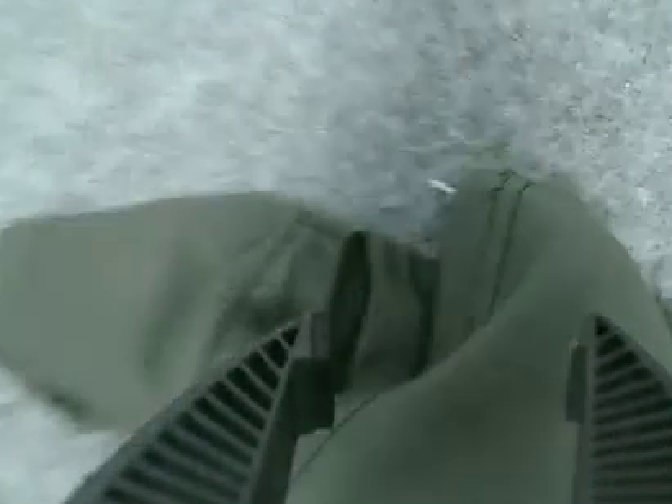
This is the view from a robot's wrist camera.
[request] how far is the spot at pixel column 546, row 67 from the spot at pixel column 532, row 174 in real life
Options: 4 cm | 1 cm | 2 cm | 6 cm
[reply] 4 cm
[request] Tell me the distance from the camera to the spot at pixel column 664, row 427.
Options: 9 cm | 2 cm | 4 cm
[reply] 9 cm
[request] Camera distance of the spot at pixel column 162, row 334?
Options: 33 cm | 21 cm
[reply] 21 cm
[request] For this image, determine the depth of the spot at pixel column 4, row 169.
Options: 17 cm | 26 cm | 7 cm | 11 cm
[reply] 26 cm
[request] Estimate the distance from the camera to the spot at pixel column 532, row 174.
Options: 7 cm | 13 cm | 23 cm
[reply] 23 cm
